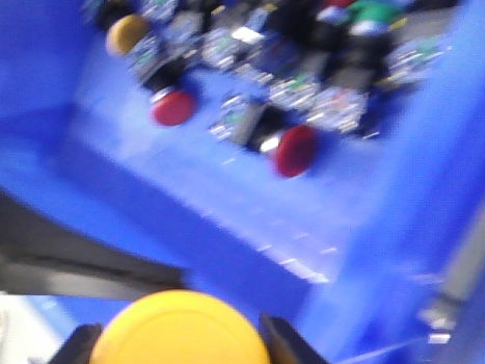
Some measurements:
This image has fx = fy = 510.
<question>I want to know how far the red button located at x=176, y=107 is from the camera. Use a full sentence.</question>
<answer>The red button located at x=176, y=107 lies at roughly 42.2 cm from the camera.</answer>
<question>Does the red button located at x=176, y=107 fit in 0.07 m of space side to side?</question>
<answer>Yep</answer>
